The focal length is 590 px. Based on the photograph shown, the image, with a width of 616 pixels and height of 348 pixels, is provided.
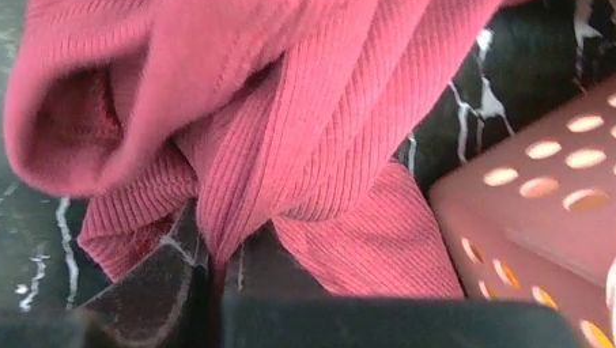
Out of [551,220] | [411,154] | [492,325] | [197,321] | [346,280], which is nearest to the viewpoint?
[492,325]

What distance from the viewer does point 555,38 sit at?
0.620 ft

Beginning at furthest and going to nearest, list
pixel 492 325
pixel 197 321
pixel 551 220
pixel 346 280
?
pixel 346 280, pixel 551 220, pixel 197 321, pixel 492 325

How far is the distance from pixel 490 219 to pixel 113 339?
0.123 meters

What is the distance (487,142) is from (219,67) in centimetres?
11.1

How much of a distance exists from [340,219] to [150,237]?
5.1cm

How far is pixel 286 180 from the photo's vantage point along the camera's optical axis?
0.116 meters

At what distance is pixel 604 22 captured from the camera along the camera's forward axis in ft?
0.633

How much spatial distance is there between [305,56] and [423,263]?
0.292 feet

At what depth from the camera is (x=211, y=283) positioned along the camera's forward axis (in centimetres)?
9.7

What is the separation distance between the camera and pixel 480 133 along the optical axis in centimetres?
18.8

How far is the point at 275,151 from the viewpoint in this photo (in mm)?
111

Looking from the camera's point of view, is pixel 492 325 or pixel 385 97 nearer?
pixel 492 325

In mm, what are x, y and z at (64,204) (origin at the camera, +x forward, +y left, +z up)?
(152, 65, -8)

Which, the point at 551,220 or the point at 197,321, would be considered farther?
the point at 551,220

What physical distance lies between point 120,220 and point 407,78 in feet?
0.257

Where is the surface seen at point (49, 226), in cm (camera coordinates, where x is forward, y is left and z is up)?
(15.2, 6.9, -1.4)

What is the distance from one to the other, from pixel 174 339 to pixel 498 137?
15.1 cm

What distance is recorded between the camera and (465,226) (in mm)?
163

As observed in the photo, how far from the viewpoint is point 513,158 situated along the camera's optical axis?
0.170 metres

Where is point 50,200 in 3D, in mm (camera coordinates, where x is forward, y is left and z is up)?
(151, 68, -7)

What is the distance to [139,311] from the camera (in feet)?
0.245

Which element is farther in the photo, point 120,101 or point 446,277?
point 446,277
